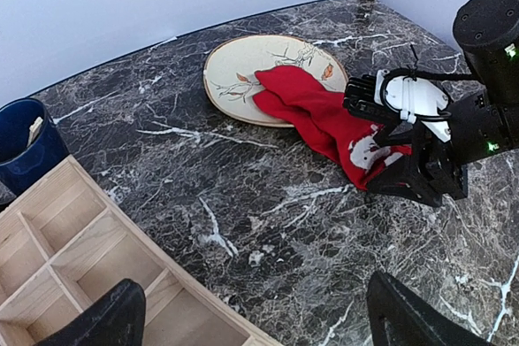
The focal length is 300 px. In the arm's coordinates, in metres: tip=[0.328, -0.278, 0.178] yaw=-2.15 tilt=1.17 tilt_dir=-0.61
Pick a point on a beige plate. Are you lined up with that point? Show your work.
Beige plate: at (231, 82)
Spot straight below the gripper: (243, 329)
Offset right in the image ≈ -0.018 m
Offset up in the image ≈ 0.301 m
Image right, in the arm's axes = (cos(yaw), sin(yaw)) = (cos(-2.15), sin(-2.15)) = (-0.547, -0.837)
Image up, in the arm's axes = (-sin(yaw), cos(yaw)) = (0.837, -0.547)
Move = offset right · image right + offset up · image up = -0.018 · (-0.547, -0.837) + 0.301 · (0.837, -0.547) = (0.262, -0.150) m
Target = tip + move = (0.328, -0.278) + (0.262, -0.150) = (0.590, -0.428) m
Length of the move = √(0.262² + (-0.150)²) = 0.302 m
Lined up (within 0.02 m)? 0.302 ≥ 0.02, so no
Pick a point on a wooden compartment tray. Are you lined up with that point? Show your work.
Wooden compartment tray: at (36, 235)
Spot straight below the gripper: (243, 329)
Offset right in the image ≈ -0.192 m
Offset up in the image ≈ 0.060 m
Image right, in the arm's axes = (cos(yaw), sin(yaw)) = (cos(-2.15), sin(-2.15)) = (-0.547, -0.837)
Image up, in the arm's axes = (-sin(yaw), cos(yaw)) = (0.837, -0.547)
Move = offset right · image right + offset up · image up = -0.192 · (-0.547, -0.837) + 0.060 · (0.837, -0.547) = (0.155, 0.128) m
Target = tip + move = (0.328, -0.278) + (0.155, 0.128) = (0.483, -0.150) m
Length of the move = √(0.155² + 0.128²) = 0.201 m
Lined up (within 0.02 m)? 0.201 ≥ 0.02, so no
